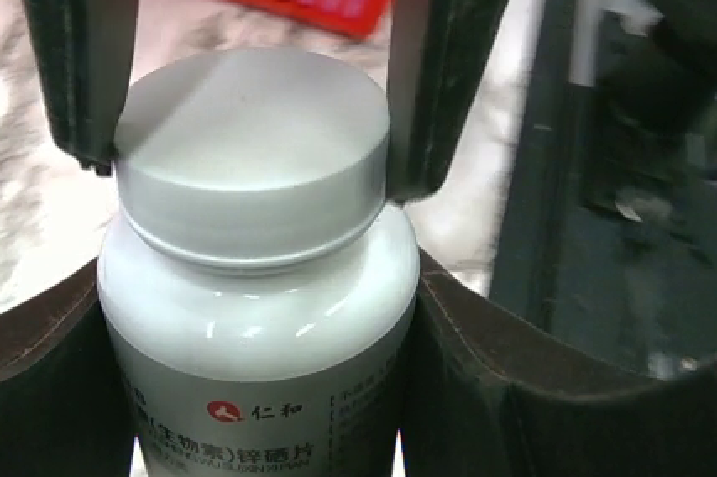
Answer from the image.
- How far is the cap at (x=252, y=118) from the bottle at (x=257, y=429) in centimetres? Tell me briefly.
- Roughly 4.3 centimetres.
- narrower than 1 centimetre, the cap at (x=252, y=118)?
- no
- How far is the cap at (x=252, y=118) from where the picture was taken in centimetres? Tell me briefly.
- Looks like 8.6 centimetres.
